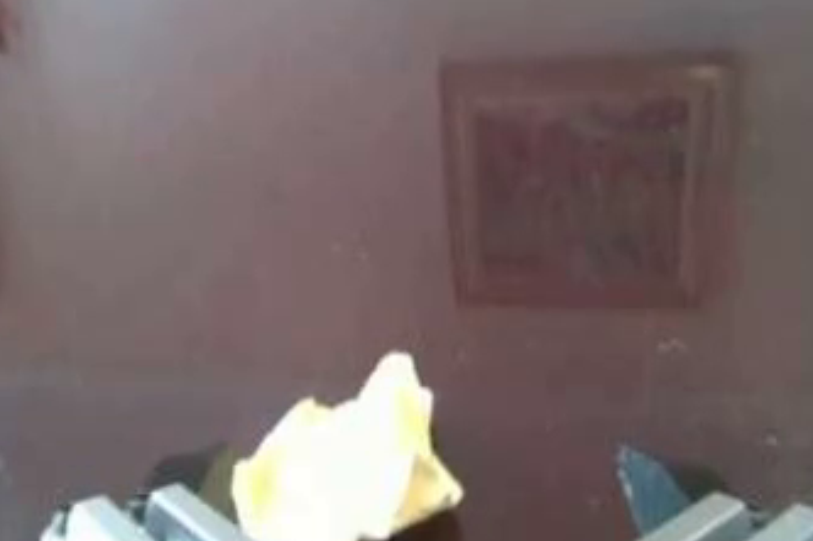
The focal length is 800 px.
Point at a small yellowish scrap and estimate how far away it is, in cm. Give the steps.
Location: (351, 461)
Edges: (307, 399), (377, 539)
Apparent size = √((377 - 307)² + (539 - 399)²) = 157 px
True size ≈ 4.3 cm
Distance = focal length · true size / apparent size = 800 · 4.3 / 157 = 21.9 cm
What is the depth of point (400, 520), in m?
0.22
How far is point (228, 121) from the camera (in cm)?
41.2
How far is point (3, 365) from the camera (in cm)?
30.8
